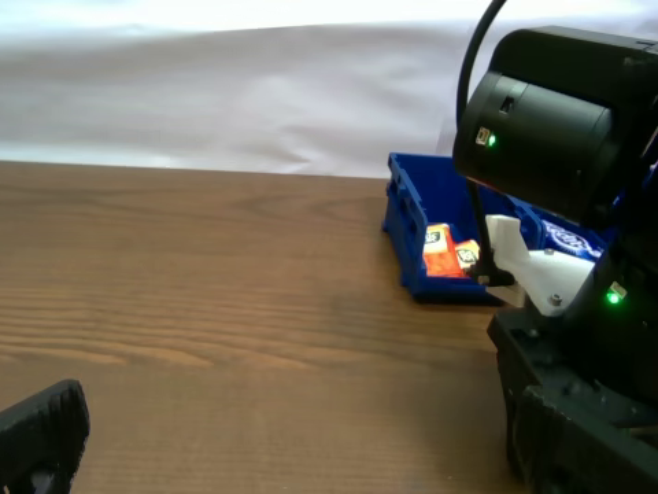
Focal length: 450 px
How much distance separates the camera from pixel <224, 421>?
27.8 cm
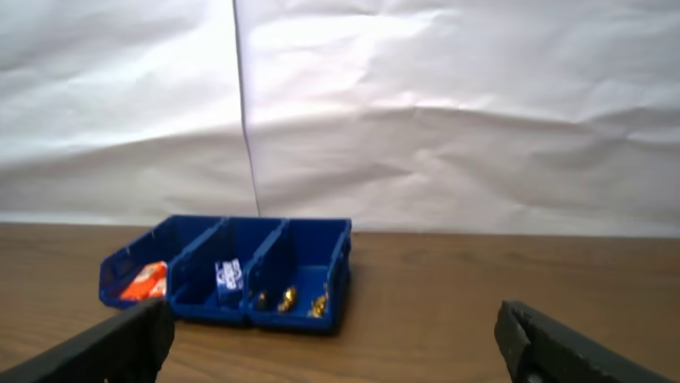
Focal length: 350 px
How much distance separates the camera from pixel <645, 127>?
50.8 cm
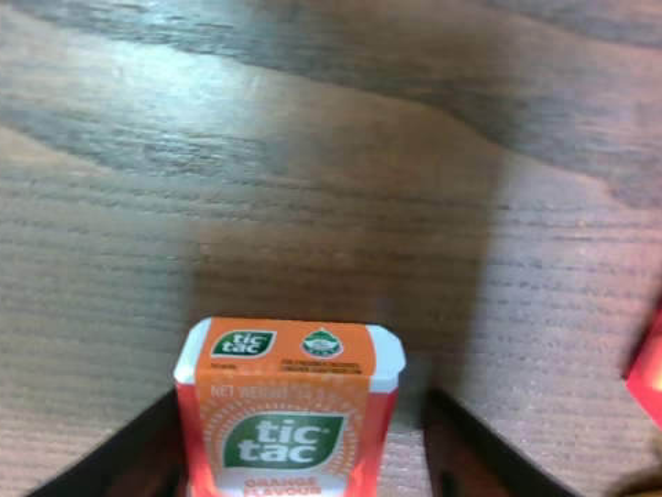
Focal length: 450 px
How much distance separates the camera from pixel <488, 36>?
6.6 cm
